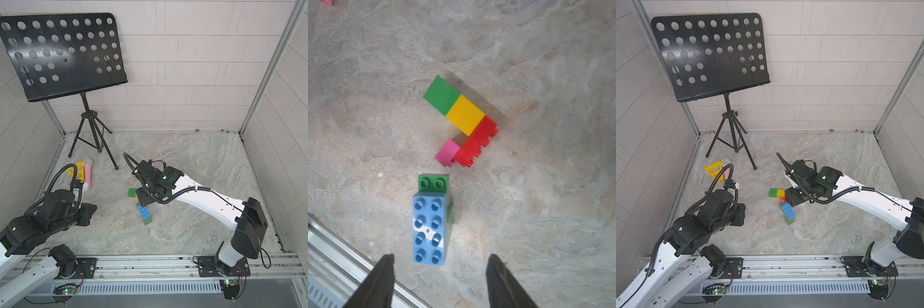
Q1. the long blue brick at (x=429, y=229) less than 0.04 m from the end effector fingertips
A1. nope

